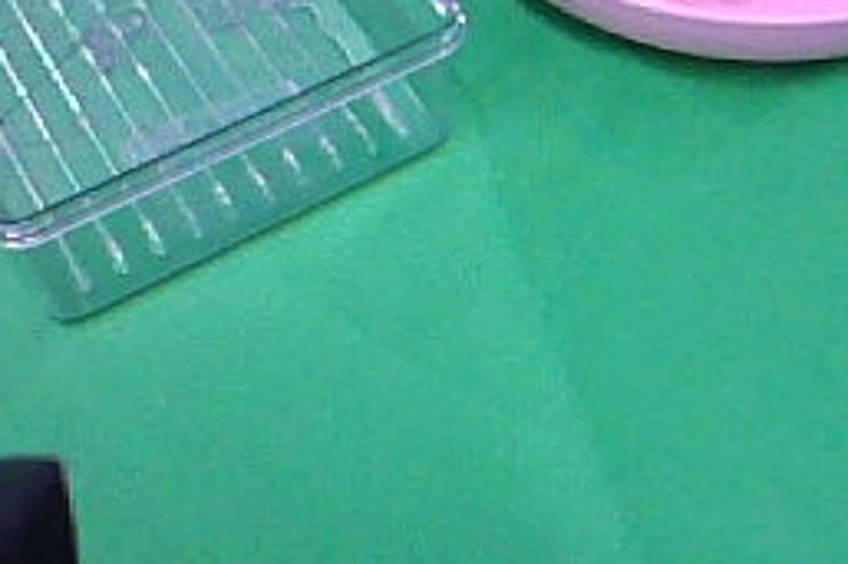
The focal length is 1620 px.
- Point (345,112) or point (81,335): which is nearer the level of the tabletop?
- Point (81,335)
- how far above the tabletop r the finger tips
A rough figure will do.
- 10 inches
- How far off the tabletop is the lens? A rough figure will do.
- 14 inches
